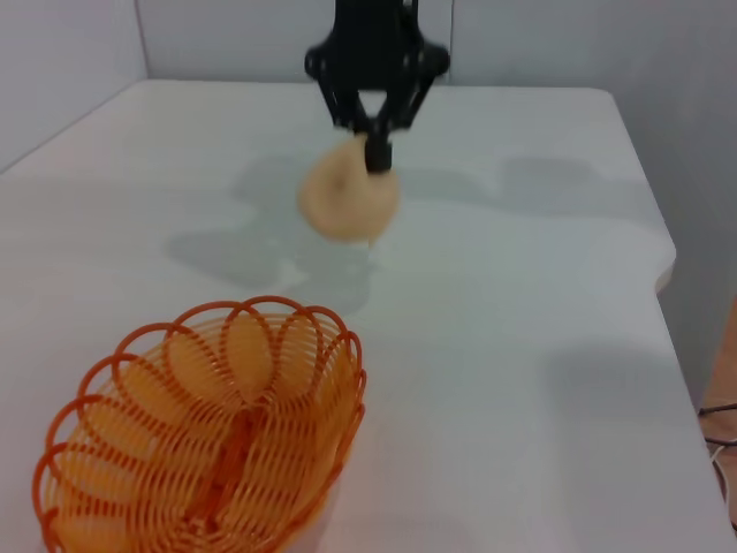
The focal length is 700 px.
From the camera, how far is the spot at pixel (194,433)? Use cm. Its depth is about 35 cm.
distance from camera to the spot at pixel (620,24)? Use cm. I'd estimate 79 cm.
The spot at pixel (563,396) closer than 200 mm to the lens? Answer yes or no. no
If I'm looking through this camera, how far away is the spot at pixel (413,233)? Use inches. Roughly 22 in from the viewpoint.
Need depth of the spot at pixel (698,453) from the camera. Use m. It's roughly 0.35 m from the lens.
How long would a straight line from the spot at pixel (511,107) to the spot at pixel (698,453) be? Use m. Close to 0.52 m.
